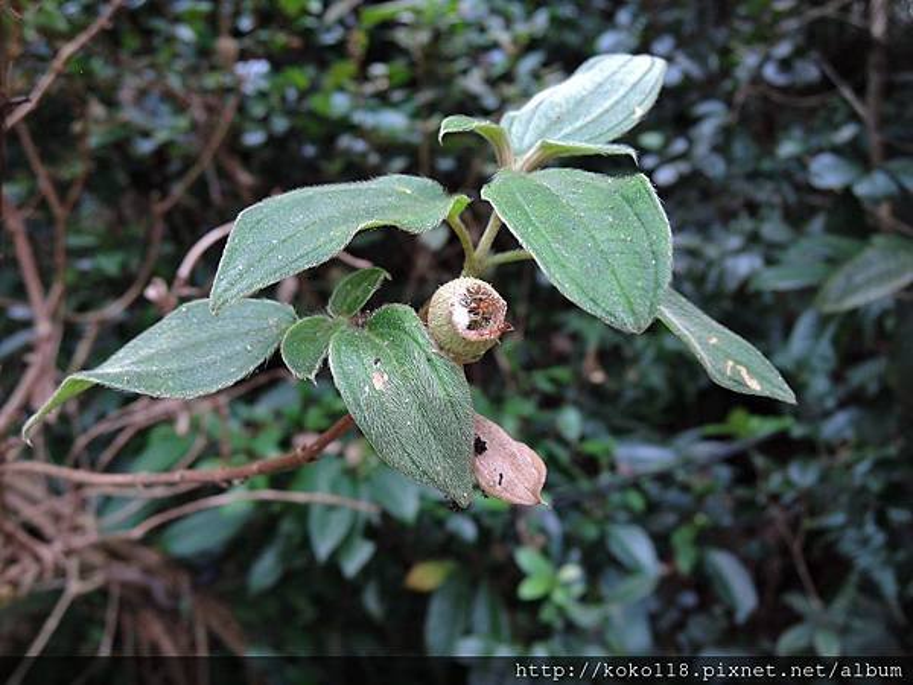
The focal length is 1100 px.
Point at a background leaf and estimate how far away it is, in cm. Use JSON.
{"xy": [184, 352], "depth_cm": 15.4}
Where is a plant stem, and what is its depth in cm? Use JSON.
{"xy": [463, 242], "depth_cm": 15.7}
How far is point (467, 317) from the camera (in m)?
0.144
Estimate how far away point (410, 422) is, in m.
0.138
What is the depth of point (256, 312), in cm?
16.4
